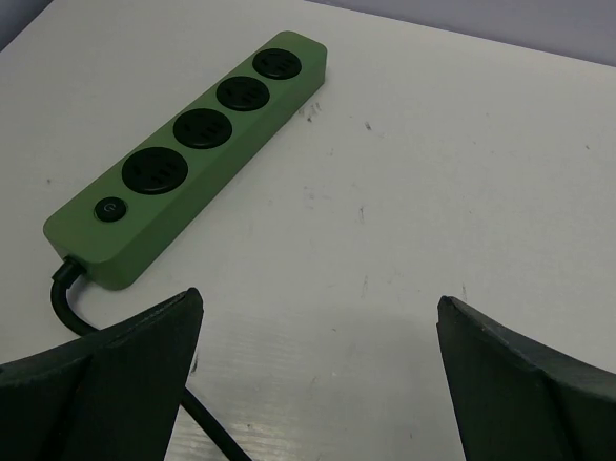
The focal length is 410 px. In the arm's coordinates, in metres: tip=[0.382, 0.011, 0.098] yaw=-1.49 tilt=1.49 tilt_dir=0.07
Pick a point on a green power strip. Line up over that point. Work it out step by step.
Green power strip: at (120, 223)
Going straight down, the gripper lands at: (301, 379)
Offset right in the picture ≈ -0.106 m
Offset up in the picture ≈ 0.068 m
Picture right, in the arm's axes = (cos(yaw), sin(yaw)) = (cos(-1.49), sin(-1.49)) = (0.081, -0.997)
Picture up, in the arm's axes = (-sin(yaw), cos(yaw)) = (0.997, 0.081)
Move = offset right × picture right + offset up × picture up = -0.106 × (0.081, -0.997) + 0.068 × (0.997, 0.081) = (0.059, 0.111) m
Target = tip + move = (0.382, 0.011) + (0.059, 0.111) = (0.441, 0.122) m
Length of the move = √(0.059² + 0.111²) = 0.126 m
Lined up already (within 0.02 m)? 0.126 ≥ 0.02, so no
